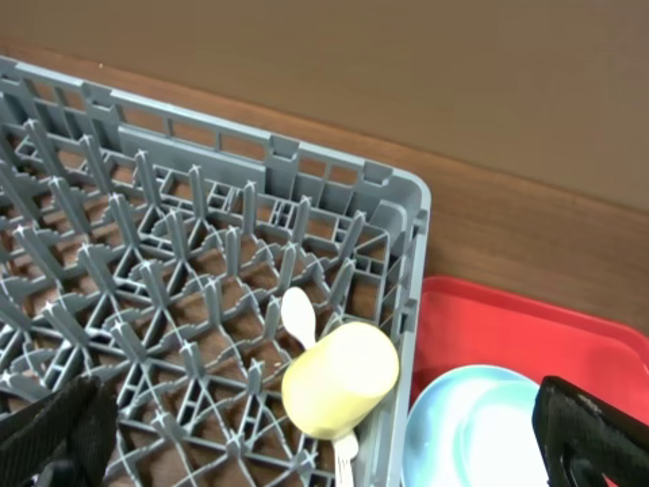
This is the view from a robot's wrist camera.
1. How much distance lies between the white spoon @ (295,314) and the white fork @ (345,457), point to point?
~13 centimetres
2. is the white fork @ (345,457) closer than 90 centimetres to the camera
yes
3. Find the distance between the small yellow cup @ (341,379) and the camera.
~30 centimetres
4. Camera-to-point (19,397) range?
~36 centimetres
